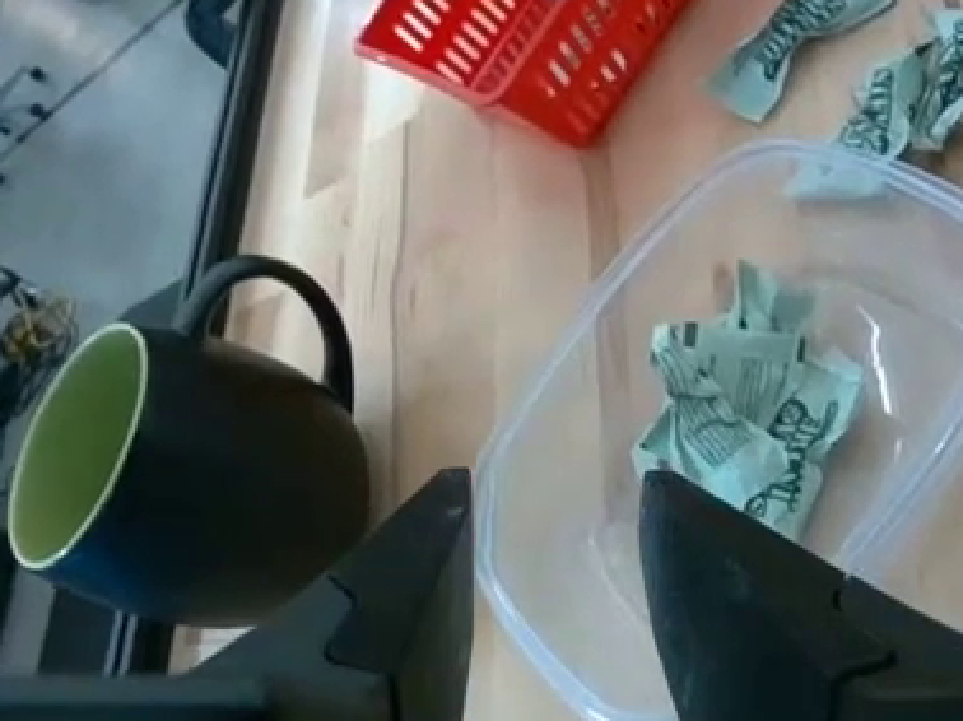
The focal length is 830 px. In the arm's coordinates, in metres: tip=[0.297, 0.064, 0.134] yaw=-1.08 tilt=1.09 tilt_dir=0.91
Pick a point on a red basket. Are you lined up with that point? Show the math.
Red basket: pixel (559, 11)
Going straight down, the gripper lands at: (863, 685)
Gap right in the image: about -0.026 m
Gap up in the image: about 0.206 m
Image right, in the arm's axes = (cos(yaw), sin(yaw)) = (cos(-1.08), sin(-1.08)) = (0.471, -0.882)
Image up, in the arm's axes = (-sin(yaw), cos(yaw)) = (0.882, 0.471)
Move = gap right * image right + gap up * image up = -0.026 * (0.471, -0.882) + 0.206 * (0.882, 0.471) = (0.169, 0.120) m
New position = tip + move = (0.297, 0.064) + (0.169, 0.120) = (0.466, 0.184) m
Distance to move = sqrt(0.169^2 + 0.120^2) = 0.207 m
Lined up (within 0.02 m)? 0.207 >= 0.02, so no
